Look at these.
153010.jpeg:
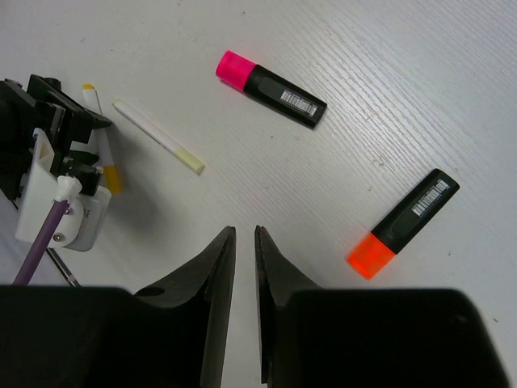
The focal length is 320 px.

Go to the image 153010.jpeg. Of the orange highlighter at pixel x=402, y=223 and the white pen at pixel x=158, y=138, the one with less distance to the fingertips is the orange highlighter.
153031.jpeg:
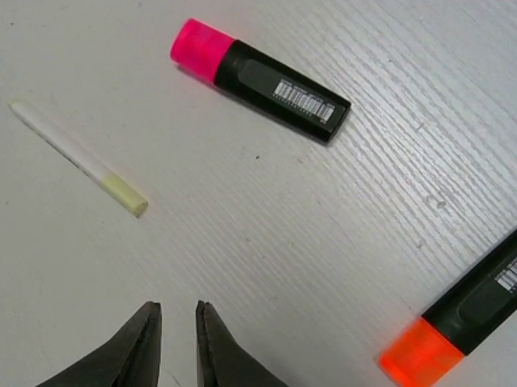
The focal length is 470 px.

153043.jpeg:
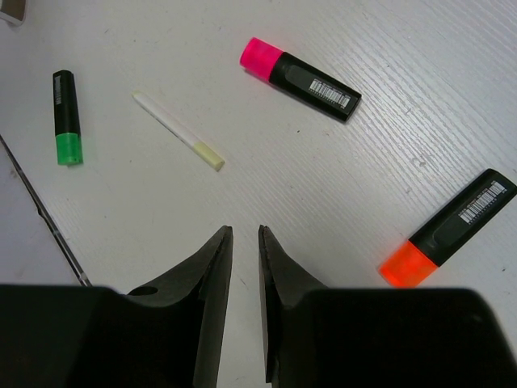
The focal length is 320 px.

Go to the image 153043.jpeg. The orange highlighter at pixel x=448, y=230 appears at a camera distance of 0.219 m.
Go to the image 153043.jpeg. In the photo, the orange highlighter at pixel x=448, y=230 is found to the right of the gripper.
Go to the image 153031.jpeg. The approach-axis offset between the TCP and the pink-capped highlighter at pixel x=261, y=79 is 0.155 m.
